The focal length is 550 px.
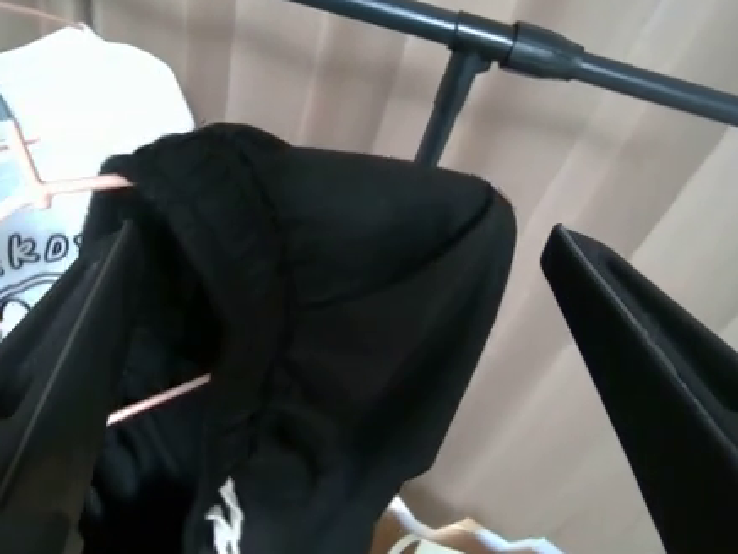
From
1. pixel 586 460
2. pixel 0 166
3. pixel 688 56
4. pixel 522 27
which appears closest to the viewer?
pixel 522 27

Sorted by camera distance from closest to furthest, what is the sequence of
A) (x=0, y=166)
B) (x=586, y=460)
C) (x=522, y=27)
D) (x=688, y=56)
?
1. (x=522, y=27)
2. (x=0, y=166)
3. (x=688, y=56)
4. (x=586, y=460)

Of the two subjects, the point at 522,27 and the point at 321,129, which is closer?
the point at 522,27

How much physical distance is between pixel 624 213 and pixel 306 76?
1.502 feet

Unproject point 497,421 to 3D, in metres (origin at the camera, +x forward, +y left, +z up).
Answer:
(1.069, -0.239, -0.273)

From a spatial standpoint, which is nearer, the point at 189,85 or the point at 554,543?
the point at 189,85

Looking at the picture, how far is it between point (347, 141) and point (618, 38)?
333mm

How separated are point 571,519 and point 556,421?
13.94 inches

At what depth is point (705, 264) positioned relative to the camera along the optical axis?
79.3 centimetres

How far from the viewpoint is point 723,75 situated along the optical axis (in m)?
0.637

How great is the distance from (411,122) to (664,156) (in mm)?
311

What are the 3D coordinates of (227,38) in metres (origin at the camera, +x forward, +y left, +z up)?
(0.647, 0.174, 0.294)

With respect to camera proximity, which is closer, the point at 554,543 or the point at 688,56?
the point at 688,56

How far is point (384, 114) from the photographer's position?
27.01 inches

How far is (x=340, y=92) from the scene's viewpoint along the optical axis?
710 millimetres

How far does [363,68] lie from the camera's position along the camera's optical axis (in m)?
0.676

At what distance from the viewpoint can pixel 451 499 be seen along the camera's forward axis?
1.267 meters

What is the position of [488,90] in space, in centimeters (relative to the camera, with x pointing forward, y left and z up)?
(68.0, -14.4, 22.8)

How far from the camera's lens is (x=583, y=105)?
0.675 metres

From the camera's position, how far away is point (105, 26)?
2.118ft

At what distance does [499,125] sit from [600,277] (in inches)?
24.25

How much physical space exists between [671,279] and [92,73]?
0.786 metres

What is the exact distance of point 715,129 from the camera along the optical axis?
67.4 centimetres
